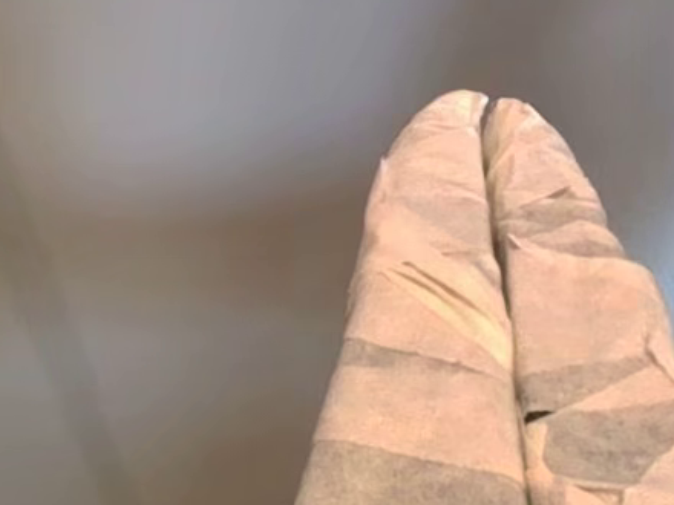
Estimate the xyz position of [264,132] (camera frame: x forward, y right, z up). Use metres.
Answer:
(0.578, -0.042, 0.070)

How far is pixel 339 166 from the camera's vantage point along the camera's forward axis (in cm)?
61.2

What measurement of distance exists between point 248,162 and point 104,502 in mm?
360

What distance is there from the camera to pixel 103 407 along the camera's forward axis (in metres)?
0.728

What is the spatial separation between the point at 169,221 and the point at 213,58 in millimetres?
120

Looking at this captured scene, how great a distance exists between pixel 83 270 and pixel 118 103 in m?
0.130

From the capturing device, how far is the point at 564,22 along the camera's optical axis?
57.0 cm

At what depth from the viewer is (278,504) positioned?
2.905ft

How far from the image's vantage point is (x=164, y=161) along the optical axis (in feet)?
1.889

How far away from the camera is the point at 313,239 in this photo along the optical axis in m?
0.653

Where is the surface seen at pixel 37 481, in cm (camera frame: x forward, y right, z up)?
(77.2, -22.3, -16.8)

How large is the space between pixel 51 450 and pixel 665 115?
1.612ft

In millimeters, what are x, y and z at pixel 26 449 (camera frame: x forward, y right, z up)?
(740, -221, -138)

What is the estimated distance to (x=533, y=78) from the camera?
1.953 ft

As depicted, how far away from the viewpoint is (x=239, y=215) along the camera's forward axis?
62.1cm

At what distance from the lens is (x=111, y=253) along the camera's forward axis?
620 millimetres
